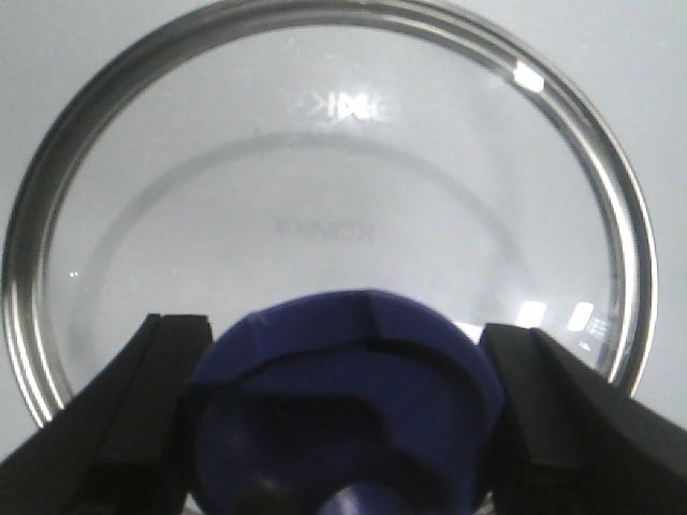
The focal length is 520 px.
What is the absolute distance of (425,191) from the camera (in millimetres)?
186

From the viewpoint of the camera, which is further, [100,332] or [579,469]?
[100,332]

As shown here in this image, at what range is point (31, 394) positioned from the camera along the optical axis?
0.445 feet

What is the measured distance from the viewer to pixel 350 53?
0.178m

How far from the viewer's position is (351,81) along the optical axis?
18.0 centimetres

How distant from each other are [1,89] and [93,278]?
68mm

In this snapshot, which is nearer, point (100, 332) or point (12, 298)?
point (12, 298)

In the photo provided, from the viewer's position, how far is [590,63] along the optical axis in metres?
0.184

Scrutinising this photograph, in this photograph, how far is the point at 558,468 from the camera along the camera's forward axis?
0.245ft

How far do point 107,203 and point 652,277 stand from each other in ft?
0.556

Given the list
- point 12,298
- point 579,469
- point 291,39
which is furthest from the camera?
point 291,39

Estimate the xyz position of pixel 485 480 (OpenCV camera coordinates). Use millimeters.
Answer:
(23, 40, 87)

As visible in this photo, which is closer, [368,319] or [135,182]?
[368,319]

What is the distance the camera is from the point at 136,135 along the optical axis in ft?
0.583

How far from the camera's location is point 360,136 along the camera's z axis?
0.182 meters

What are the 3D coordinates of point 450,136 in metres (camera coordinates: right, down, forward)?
(0.037, -0.034, 0.185)

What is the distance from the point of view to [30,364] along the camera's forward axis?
13.5 cm

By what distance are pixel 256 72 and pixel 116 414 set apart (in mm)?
129

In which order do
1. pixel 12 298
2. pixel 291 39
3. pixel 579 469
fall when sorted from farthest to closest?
pixel 291 39 > pixel 12 298 > pixel 579 469

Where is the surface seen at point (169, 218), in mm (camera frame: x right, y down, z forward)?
(-60, -5, 182)

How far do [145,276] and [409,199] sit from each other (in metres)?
0.096

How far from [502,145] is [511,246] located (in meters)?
0.036
